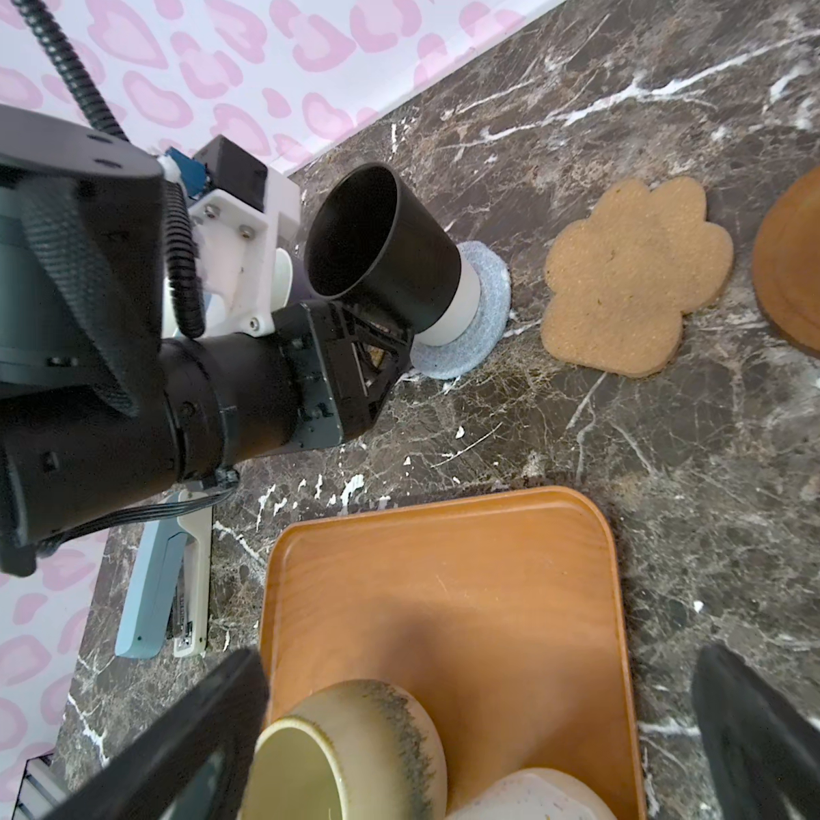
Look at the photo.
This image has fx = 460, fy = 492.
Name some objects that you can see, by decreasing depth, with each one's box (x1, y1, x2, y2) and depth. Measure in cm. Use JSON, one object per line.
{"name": "round gray coaster", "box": [411, 241, 510, 380], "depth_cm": 35.2}
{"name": "black mug", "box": [305, 163, 462, 333], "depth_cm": 34.7}
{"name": "flower-shaped cork coaster", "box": [541, 178, 733, 378], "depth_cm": 28.9}
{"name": "orange rectangular tray", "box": [260, 487, 646, 820], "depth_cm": 28.3}
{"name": "beige ceramic cup", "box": [239, 680, 447, 820], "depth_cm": 22.5}

